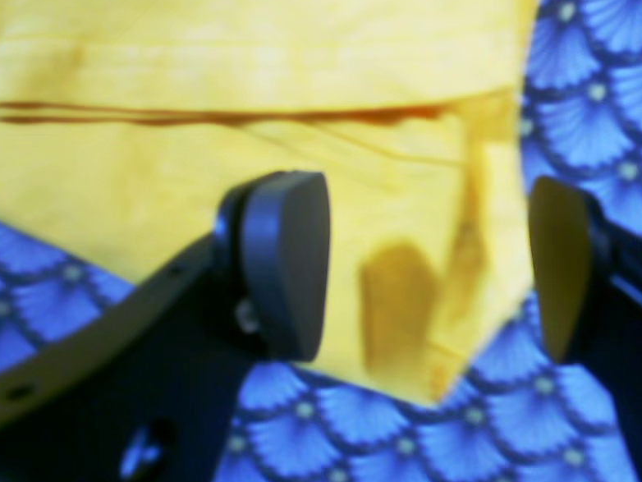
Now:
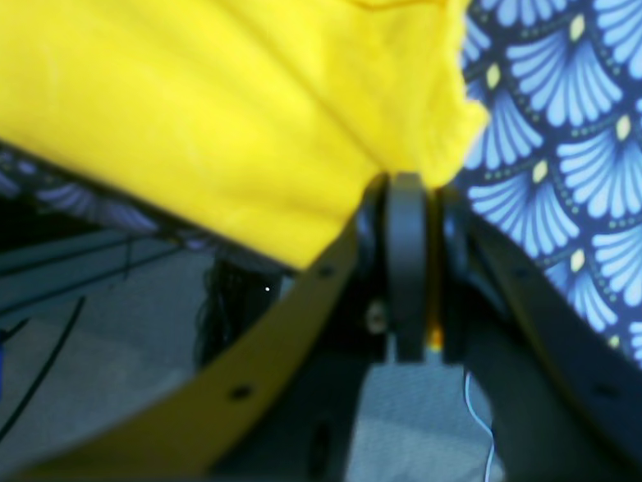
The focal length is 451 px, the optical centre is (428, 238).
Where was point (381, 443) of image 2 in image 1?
out of view
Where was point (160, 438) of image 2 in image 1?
on the gripper
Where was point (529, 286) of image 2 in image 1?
on the gripper
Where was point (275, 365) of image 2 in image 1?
on the gripper
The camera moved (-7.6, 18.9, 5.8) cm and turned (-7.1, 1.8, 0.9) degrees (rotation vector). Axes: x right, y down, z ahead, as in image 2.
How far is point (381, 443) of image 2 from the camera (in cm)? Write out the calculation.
Same point in image 1: out of view, so can't triangulate
Depth: about 98.4 cm
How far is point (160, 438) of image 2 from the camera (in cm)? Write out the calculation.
Same point in image 1: it moves with the camera, so can't triangulate
Depth: about 5.0 cm
